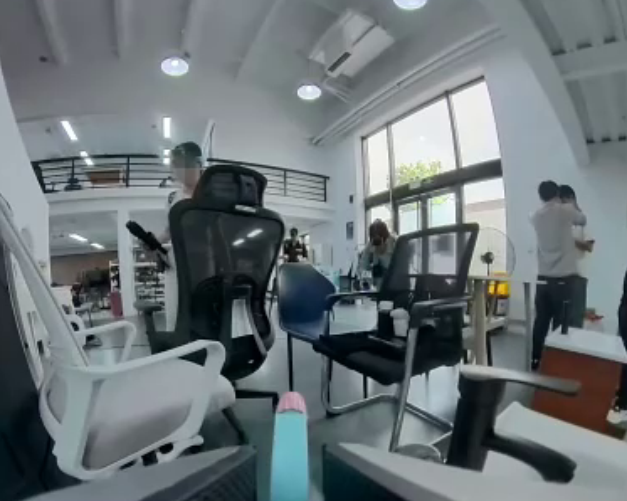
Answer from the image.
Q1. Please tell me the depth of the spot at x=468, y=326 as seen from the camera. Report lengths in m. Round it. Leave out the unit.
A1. 1.1

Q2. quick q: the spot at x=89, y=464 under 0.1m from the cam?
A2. nope

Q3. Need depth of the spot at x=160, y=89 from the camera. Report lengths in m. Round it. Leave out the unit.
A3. 4.6

